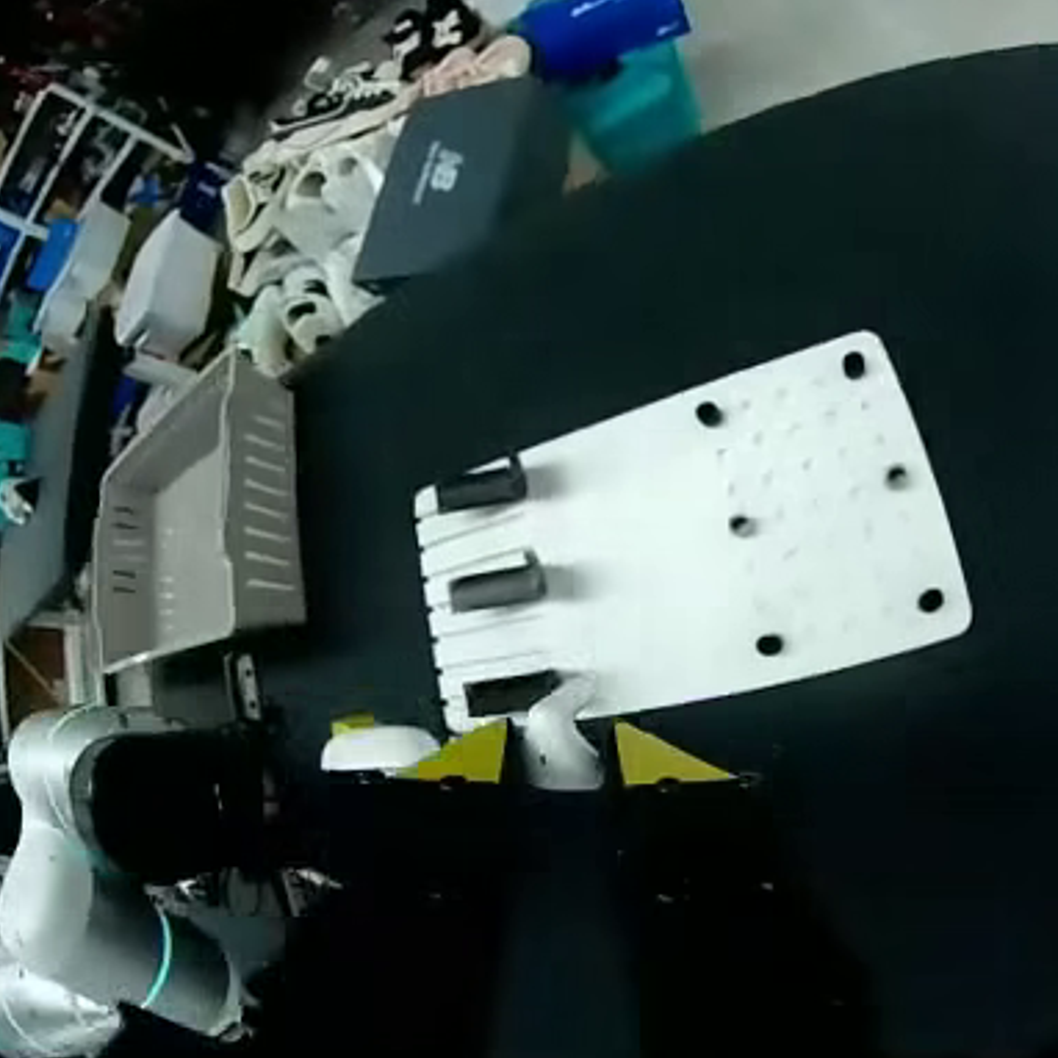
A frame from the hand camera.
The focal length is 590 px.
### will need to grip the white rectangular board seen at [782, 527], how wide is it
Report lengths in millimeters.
Around 156 mm, I'd say.

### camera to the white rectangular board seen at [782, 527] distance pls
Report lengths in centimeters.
27.0 cm.

